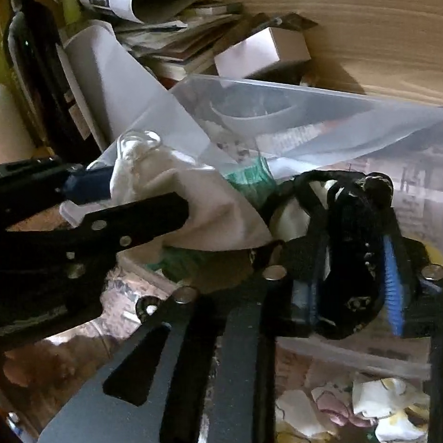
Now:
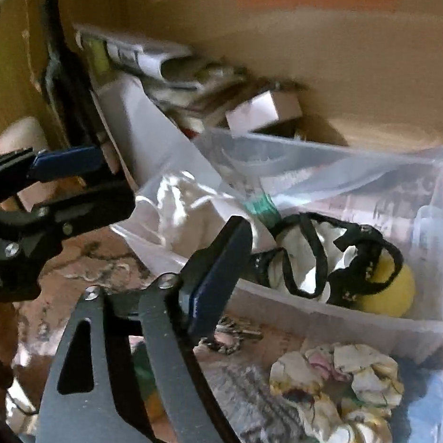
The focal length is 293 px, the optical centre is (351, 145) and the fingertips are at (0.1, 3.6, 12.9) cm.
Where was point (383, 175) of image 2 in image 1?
[411, 134]
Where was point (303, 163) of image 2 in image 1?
[311, 117]
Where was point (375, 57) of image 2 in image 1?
out of view
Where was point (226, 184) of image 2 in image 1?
[214, 146]
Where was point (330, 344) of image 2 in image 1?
[347, 376]
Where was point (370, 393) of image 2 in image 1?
[401, 442]
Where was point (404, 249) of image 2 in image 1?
[441, 234]
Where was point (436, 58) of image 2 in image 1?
out of view
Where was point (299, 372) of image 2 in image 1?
[304, 420]
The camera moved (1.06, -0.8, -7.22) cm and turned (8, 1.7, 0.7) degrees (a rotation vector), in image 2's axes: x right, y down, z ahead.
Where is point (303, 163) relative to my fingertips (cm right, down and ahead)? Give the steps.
In image 1: (311, 117)
Lens distortion: small
Corrected for the turn = (311, 117) rotated by (-8, -1.7, -0.7) degrees = (302, 159)
Parallax in y = 159 − 163 = -4 px, too small to triangulate
Depth by eye ≈ 31.4 cm
Right of the camera = (x − centre x) × depth ÷ focal length = (303 − 351) × 31.4 ÷ 293 = -5.1 cm
Down from the camera = (y − centre y) × depth ÷ focal length = (163 − 145) × 31.4 ÷ 293 = 1.9 cm
From the fingertips = (right, down, depth) − fingertips = (-5.1, 1.9, 31.4) − (0.1, 3.6, 12.9) = (-5.2, -1.7, 18.5) cm
Would the fingertips close on that exact spot? no
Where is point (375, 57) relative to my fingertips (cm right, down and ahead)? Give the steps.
In image 1: out of view, so can't triangulate
Depth by eye ≈ 33.1 cm
Right of the camera ≈ 2.8 cm
Down from the camera ≈ -10.3 cm
From the fingertips = (right, down, depth) − fingertips = (2.8, -10.3, 33.1) − (0.1, 3.6, 12.9) = (2.7, -13.9, 20.2) cm
Would the fingertips close on that exact spot? no
